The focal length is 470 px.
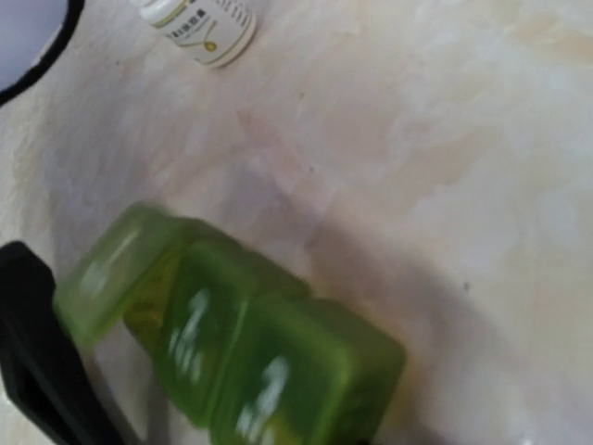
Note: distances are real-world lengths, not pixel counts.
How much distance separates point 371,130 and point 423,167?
2.3 cm

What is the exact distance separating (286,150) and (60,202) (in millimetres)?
169

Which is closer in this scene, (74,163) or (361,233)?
(361,233)

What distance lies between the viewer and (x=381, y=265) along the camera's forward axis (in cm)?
11.6

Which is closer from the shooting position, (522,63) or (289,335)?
(289,335)

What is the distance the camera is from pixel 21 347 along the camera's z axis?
128mm

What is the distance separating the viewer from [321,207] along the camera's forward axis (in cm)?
13.5

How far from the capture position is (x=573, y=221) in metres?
0.091

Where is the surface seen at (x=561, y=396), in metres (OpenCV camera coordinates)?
(0.051, 0.033, 0.080)

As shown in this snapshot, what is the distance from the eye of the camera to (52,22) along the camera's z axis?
51.1cm

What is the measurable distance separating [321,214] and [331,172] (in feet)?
0.044

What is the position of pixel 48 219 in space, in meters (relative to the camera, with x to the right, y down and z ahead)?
(-0.144, -0.002, 0.261)

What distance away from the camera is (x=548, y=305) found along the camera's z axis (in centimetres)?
8.8

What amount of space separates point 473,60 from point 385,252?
5.9cm

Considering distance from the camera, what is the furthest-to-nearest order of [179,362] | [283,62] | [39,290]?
[283,62] → [39,290] → [179,362]

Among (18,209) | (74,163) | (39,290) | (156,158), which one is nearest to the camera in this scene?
(39,290)

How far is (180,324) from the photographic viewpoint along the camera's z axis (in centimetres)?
11.2

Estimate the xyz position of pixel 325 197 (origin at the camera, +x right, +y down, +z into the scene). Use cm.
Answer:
(1.0, -0.7, 13.5)

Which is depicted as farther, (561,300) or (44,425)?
(44,425)

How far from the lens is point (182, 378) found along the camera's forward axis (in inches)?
4.32

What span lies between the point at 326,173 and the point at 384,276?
3.9 cm

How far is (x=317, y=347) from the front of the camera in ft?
0.273

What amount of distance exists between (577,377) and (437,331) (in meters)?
0.031
